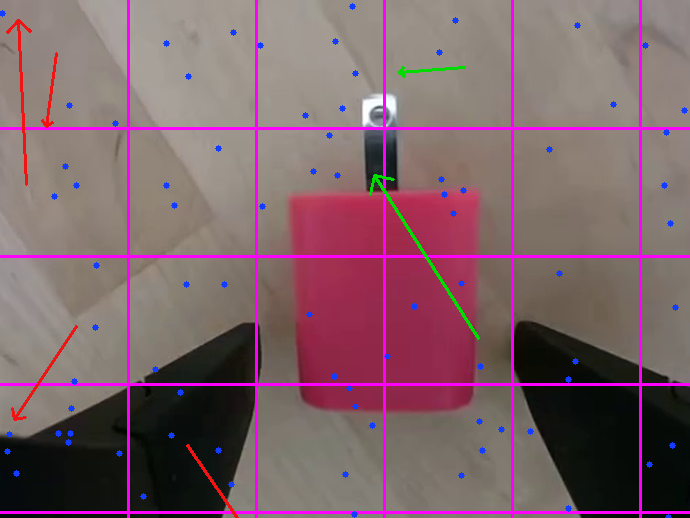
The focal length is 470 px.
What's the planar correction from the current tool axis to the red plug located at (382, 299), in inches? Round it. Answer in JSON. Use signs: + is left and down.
{"left_in": 0, "down_in": -1}
